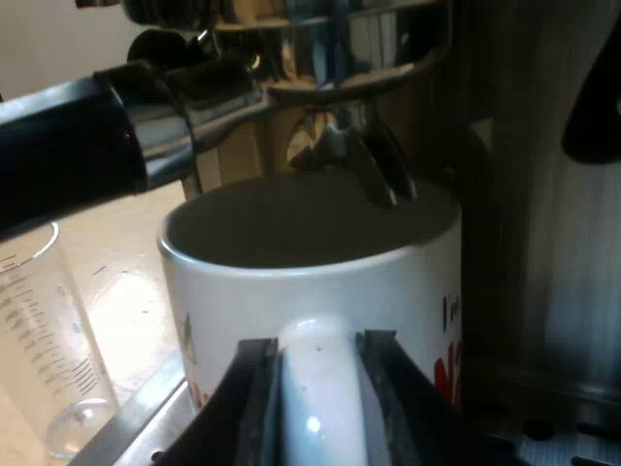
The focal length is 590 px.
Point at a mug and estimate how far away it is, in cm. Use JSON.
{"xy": [310, 262], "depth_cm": 13.0}
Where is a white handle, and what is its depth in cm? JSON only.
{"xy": [312, 379], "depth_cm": 10.3}
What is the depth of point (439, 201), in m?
0.156
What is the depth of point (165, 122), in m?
0.121
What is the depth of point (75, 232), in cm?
50.3
